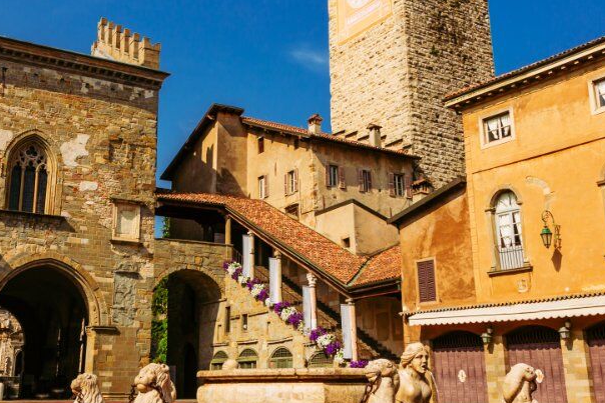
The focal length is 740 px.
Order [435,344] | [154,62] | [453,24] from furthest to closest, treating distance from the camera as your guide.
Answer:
[453,24], [154,62], [435,344]

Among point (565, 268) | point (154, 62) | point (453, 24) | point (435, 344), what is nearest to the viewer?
point (565, 268)

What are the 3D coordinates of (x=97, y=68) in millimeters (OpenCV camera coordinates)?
(-7637, -4958, 26918)

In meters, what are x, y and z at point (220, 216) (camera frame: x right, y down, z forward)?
(-3.57, 0.63, 32.28)

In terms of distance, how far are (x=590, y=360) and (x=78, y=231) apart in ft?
53.5

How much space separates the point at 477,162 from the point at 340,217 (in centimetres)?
985

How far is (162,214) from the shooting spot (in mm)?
30668

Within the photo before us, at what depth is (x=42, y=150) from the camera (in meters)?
25.5

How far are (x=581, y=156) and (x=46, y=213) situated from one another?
1681cm

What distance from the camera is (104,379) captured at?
24929 millimetres

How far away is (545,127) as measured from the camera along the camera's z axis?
67.8 ft

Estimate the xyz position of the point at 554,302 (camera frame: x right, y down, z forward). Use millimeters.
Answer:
(6199, 2465, 19288)

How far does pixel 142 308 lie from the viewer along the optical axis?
26283 millimetres

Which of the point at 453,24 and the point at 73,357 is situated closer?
the point at 73,357

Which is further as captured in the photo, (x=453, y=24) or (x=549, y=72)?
(x=453, y=24)

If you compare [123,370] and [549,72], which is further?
[123,370]

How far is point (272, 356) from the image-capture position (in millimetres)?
25413

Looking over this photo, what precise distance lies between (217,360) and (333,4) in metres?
22.3

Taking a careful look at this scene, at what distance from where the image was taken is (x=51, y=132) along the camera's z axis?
25.6 m

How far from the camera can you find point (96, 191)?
26.2 meters

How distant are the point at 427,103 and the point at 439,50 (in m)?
3.20

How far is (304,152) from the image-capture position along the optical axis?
32921 millimetres

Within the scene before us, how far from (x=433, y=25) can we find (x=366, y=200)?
10.2 m
